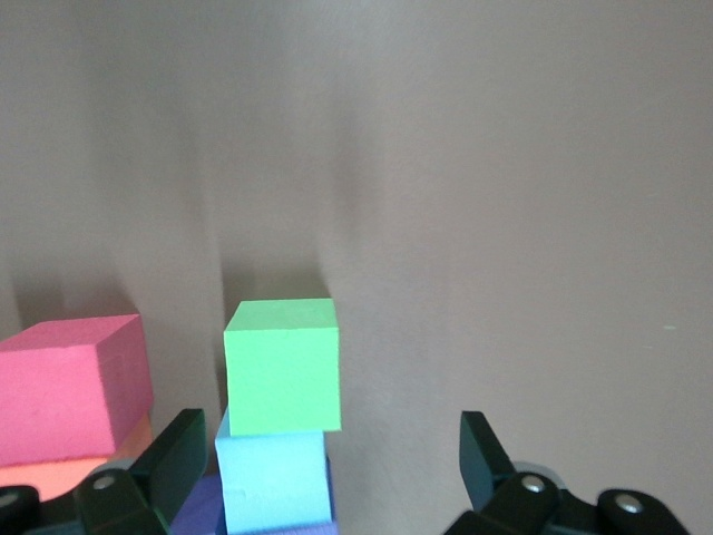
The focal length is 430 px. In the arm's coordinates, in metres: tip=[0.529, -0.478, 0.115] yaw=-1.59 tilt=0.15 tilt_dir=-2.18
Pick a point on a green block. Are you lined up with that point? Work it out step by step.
Green block: at (283, 363)
Going straight down, the gripper lands at: (325, 373)
Error right in the picture ≈ -0.021 m
Error up in the picture ≈ 0.007 m
Picture right, in the arm's axes = (cos(yaw), sin(yaw)) = (cos(-1.59), sin(-1.59)) = (-0.019, -1.000)
Picture up, in the arm's axes = (-sin(yaw), cos(yaw)) = (1.000, -0.019)
Move = error right · picture right + error up · picture up = -0.021 · (-0.019, -1.000) + 0.007 · (1.000, -0.019) = (0.007, 0.021) m
Goal = tip + move = (0.529, -0.478) + (0.007, 0.021) = (0.536, -0.457) m
Distance to move = √(0.007² + 0.021²) = 0.022 m
Lined up (within 0.02 m)? 0.022 ≥ 0.02, so no
